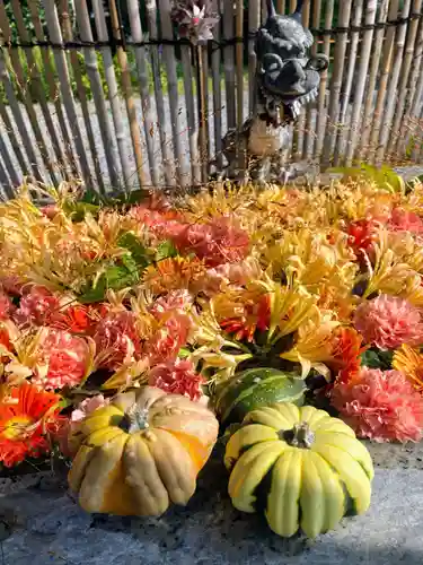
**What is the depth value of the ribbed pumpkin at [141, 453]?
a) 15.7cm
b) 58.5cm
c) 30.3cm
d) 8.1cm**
b

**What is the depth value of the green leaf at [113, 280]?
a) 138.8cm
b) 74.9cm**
b

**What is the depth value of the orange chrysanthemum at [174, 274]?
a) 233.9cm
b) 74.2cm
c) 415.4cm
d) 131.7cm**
b

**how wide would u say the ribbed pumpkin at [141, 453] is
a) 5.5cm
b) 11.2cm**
b

